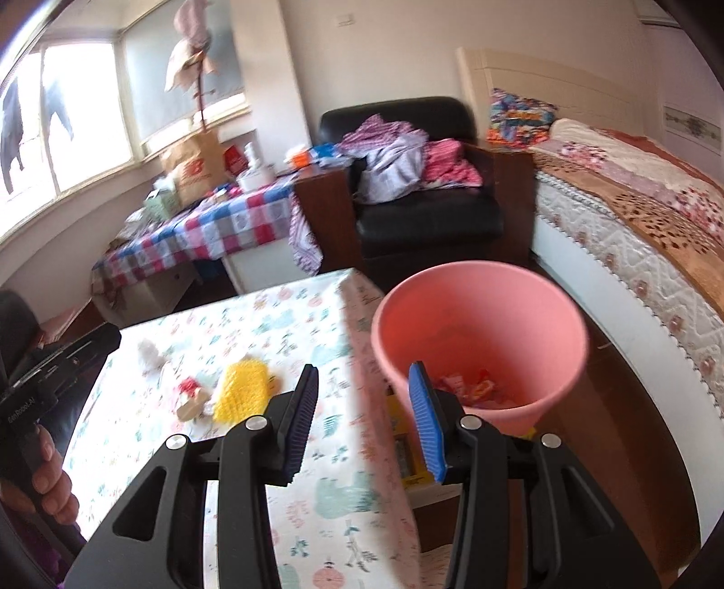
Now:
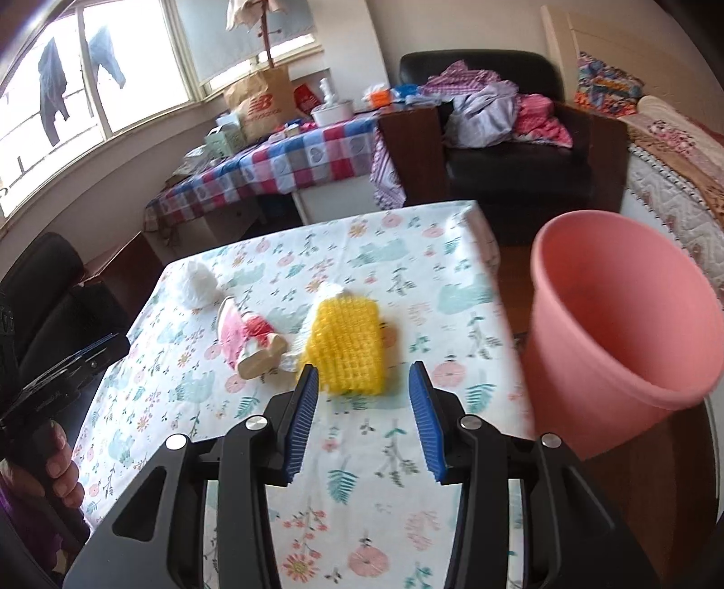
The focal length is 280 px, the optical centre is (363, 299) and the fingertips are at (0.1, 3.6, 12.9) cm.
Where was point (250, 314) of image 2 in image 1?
[183, 375]
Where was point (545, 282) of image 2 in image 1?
[380, 349]
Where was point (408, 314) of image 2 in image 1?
[289, 369]
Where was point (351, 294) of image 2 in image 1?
[250, 357]
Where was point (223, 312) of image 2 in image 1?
[164, 374]
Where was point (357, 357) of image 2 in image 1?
[251, 402]
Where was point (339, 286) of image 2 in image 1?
[243, 351]
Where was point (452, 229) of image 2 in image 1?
[329, 297]
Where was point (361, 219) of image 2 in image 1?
[262, 294]
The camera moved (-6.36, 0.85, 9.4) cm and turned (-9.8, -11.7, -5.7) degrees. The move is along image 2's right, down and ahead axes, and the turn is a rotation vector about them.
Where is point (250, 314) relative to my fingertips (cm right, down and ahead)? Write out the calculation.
In image 1: (183, 375)
Lens distortion: too large to triangulate
Estimated depth ~ 27.2 cm
Right of the camera ~ -11.7 cm
Down from the camera ~ 1.6 cm
Offset = (right, down, depth) - fingertips = (-11.7, 1.6, 27.2) - (0.1, 3.6, 12.9) = (-11.8, -2.0, 14.3) cm
If I closed now, would that point be between the fingertips? no
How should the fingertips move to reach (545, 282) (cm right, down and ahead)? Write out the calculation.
In image 1: (380, 349)
Lens distortion: too large to triangulate
Estimated depth ~ 16.5 cm
Right of the camera ~ 12.8 cm
Down from the camera ~ -1.1 cm
Offset = (right, down, depth) - fingertips = (12.8, -1.1, 16.5) - (0.1, 3.6, 12.9) = (12.7, -4.7, 3.6) cm
If I closed now, would that point be between the fingertips? no
